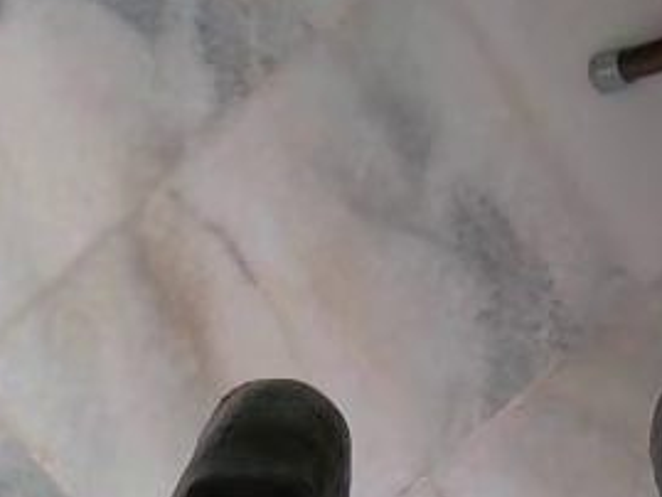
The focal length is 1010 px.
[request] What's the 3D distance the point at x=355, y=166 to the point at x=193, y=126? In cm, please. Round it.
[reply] 12
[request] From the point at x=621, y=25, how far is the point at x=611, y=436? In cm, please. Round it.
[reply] 27
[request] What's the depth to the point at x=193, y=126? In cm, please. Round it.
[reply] 72
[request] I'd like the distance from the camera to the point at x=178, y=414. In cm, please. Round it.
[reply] 69
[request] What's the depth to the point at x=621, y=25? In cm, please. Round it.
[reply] 68
